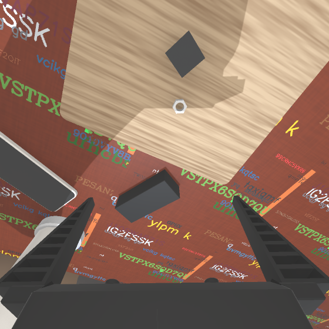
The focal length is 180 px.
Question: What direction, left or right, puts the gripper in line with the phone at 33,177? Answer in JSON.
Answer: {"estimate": "left"}

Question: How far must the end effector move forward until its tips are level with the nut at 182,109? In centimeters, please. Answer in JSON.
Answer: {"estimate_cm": 14.2}

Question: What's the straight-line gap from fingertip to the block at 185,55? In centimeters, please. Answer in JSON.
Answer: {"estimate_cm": 14.9}

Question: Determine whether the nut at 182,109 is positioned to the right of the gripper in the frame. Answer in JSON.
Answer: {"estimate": true}

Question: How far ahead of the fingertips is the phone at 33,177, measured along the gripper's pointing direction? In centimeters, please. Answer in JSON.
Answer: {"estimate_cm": 14.4}

